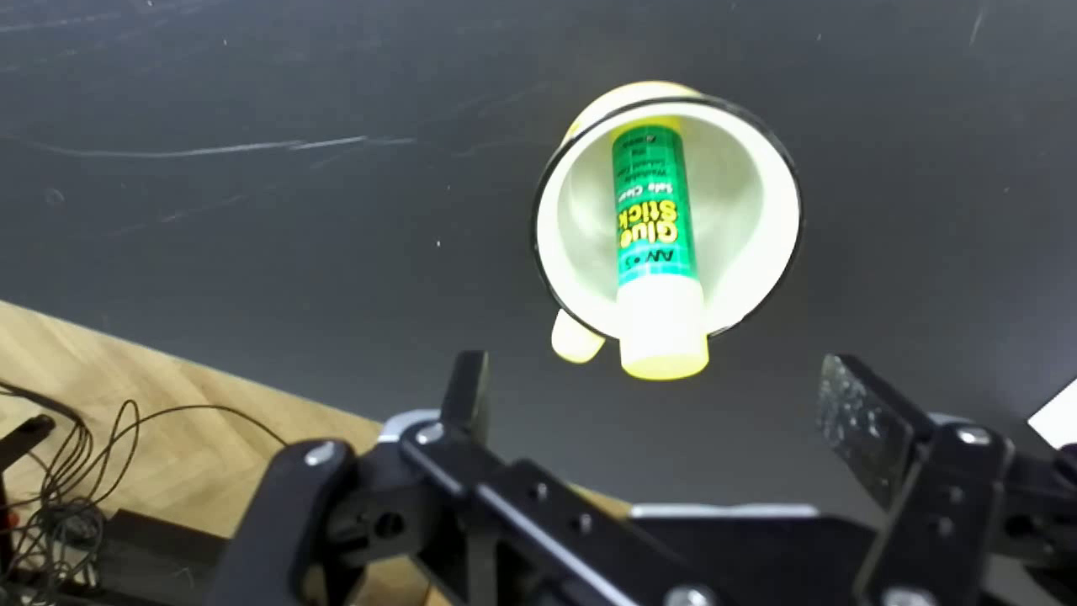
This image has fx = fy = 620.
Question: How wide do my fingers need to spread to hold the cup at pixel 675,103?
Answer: around 9.4 cm

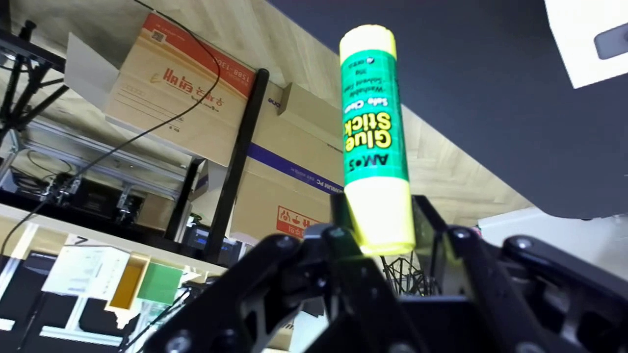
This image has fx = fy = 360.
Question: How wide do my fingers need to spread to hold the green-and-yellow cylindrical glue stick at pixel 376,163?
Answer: around 2.7 cm

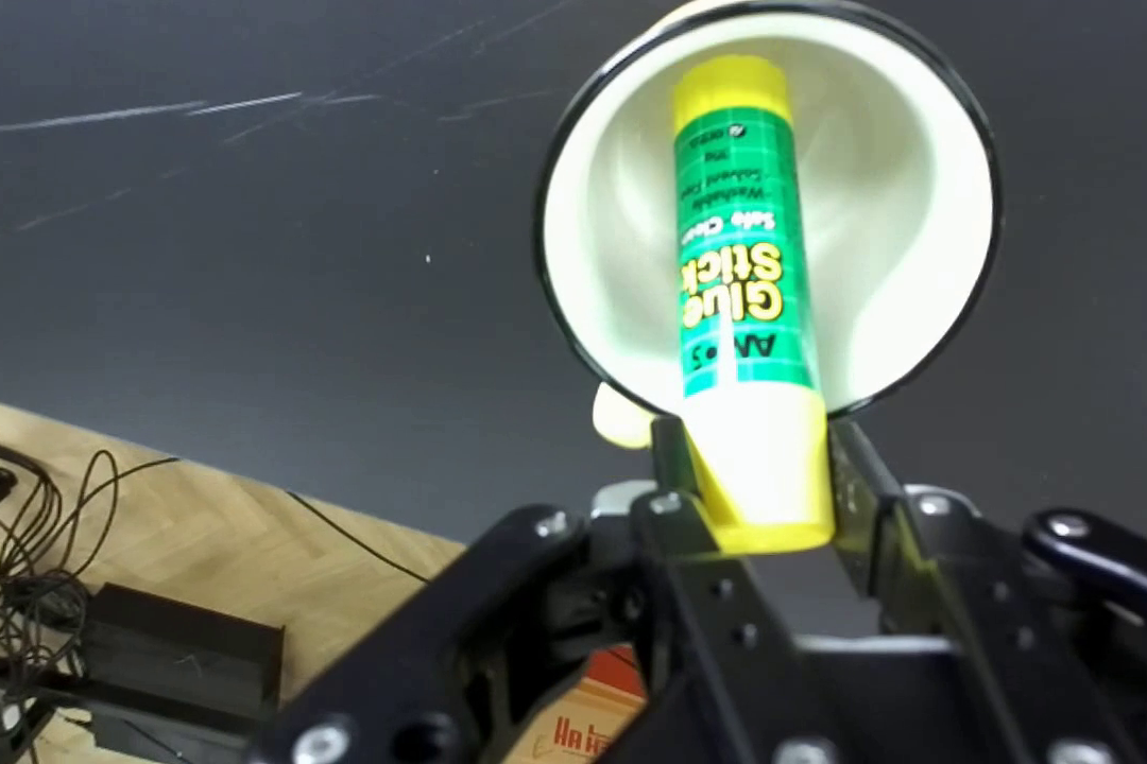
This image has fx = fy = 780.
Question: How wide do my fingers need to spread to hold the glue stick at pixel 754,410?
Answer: around 2.8 cm

